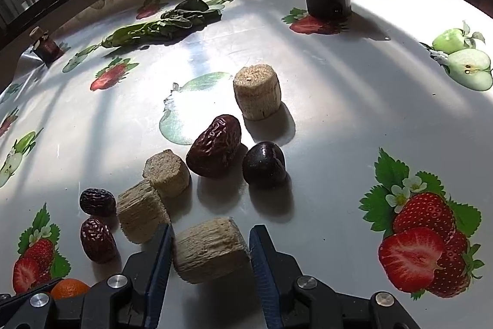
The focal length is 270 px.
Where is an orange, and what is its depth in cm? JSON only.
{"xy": [67, 287], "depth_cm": 12.6}
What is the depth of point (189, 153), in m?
0.16
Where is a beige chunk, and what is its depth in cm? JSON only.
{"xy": [209, 250], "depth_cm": 10.6}
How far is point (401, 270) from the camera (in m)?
0.10
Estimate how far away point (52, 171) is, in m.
0.23
